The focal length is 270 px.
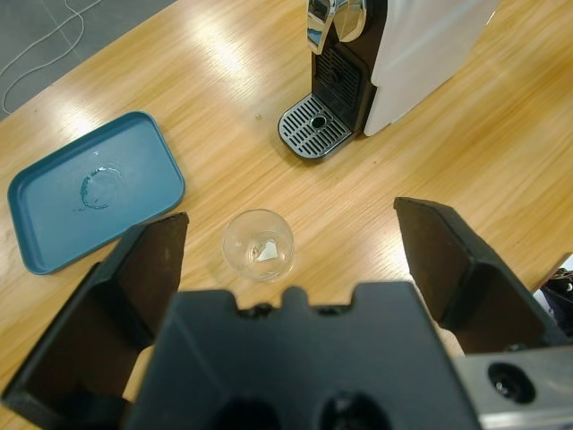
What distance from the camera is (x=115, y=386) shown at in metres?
0.07

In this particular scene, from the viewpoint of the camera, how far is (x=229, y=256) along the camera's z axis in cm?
34.1

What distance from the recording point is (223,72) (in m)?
0.41

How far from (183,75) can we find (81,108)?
0.17m

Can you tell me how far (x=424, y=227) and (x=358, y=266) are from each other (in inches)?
9.45

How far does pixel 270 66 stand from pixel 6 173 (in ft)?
1.44

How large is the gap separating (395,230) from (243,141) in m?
0.24

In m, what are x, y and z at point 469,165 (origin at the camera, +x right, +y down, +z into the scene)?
(0.236, -0.089, 0.352)

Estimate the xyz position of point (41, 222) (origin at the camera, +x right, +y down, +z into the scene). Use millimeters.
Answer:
(-354, -14, 370)

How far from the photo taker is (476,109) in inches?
14.61

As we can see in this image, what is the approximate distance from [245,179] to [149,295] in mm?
297

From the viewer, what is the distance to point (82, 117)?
1.337ft

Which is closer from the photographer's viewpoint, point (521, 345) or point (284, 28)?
point (521, 345)

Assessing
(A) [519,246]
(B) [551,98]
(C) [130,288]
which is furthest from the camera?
(B) [551,98]

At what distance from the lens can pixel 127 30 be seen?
1.44m

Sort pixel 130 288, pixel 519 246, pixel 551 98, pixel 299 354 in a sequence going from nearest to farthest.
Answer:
1. pixel 299 354
2. pixel 130 288
3. pixel 519 246
4. pixel 551 98

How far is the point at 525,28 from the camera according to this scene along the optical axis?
0.40 meters

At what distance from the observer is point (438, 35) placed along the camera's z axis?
25.5cm

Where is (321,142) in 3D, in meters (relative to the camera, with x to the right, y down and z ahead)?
(0.038, -0.116, 0.346)

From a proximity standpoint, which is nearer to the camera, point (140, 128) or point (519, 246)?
point (519, 246)

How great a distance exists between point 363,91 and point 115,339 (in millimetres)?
296

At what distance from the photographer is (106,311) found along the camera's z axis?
74 mm
